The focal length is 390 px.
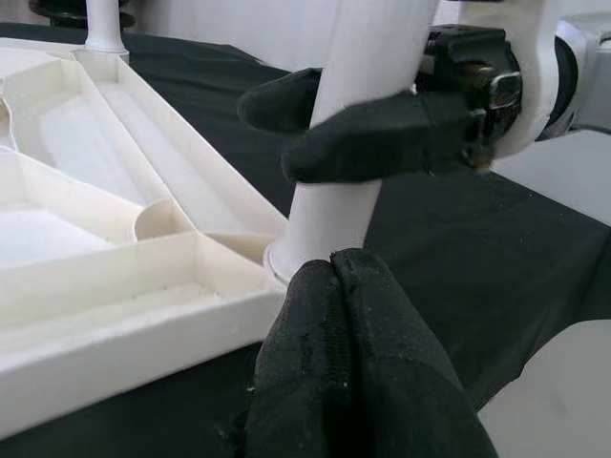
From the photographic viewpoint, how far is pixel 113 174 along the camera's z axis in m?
0.299

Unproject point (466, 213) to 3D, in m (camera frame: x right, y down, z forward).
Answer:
(0.156, -0.014, 0.383)

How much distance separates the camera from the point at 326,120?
13.5cm

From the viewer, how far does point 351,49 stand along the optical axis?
141 mm

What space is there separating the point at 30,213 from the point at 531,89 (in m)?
0.279

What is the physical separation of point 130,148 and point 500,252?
0.319 meters

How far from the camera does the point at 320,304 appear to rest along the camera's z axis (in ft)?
0.236

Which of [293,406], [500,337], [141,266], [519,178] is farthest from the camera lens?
[519,178]

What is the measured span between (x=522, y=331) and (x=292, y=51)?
671mm

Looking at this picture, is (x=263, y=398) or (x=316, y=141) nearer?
(x=263, y=398)

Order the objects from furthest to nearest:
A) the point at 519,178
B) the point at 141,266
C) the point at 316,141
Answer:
the point at 519,178
the point at 141,266
the point at 316,141

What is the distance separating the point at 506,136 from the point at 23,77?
414mm

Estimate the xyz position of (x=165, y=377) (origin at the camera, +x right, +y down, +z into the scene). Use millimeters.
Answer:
(-62, 65, 166)

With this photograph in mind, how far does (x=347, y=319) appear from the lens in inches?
2.77

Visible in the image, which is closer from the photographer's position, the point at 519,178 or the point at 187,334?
the point at 187,334

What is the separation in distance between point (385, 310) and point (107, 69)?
0.531 m

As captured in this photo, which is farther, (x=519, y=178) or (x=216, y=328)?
(x=519, y=178)

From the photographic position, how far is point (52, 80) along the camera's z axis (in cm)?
39.9

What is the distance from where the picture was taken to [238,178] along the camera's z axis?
10.66 inches

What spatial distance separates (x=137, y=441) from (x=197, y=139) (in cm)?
23.2

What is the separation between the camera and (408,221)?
340 millimetres

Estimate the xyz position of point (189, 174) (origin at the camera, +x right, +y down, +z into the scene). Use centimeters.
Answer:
(-9.9, -4.4, 32.3)

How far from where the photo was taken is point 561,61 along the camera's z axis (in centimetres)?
16.7
